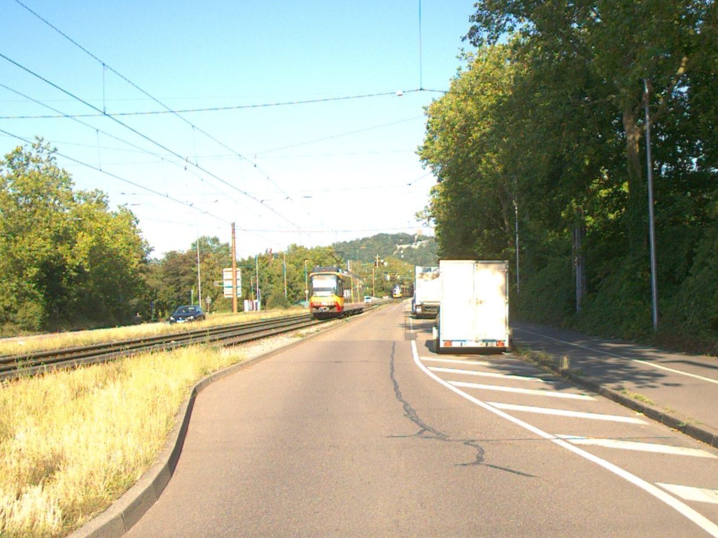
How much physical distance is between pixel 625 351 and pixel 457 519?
17573 millimetres

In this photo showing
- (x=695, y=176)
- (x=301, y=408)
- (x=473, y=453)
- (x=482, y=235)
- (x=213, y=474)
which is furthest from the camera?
(x=482, y=235)

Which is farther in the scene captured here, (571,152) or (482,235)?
(482,235)

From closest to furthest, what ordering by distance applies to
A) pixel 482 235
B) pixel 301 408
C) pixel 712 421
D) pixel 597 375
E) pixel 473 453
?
1. pixel 473 453
2. pixel 712 421
3. pixel 301 408
4. pixel 597 375
5. pixel 482 235

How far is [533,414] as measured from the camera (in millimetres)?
12833

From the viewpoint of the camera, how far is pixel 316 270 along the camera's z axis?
73356 millimetres

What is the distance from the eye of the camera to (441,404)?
558 inches

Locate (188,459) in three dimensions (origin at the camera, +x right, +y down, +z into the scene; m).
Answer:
(-1.64, 1.76, 9.40)

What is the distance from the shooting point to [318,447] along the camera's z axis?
1007 cm

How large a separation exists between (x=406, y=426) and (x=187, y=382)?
5312 mm

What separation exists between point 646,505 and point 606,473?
1.35 m

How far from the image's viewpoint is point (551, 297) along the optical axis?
4441cm

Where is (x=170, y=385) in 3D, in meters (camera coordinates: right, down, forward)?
(-2.81, 1.66, 14.60)

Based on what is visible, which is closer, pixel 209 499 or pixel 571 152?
pixel 209 499

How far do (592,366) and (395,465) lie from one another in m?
11.5

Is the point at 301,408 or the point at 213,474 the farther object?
the point at 301,408

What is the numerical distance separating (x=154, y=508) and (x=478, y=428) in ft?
17.2

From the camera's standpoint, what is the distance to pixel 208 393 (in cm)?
1620

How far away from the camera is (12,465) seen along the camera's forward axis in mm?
7304

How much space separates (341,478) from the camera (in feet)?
27.3

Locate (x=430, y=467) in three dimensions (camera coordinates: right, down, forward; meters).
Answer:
(0.64, 1.70, 8.66)

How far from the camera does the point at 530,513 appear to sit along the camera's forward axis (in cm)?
695

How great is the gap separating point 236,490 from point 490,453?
2853 millimetres
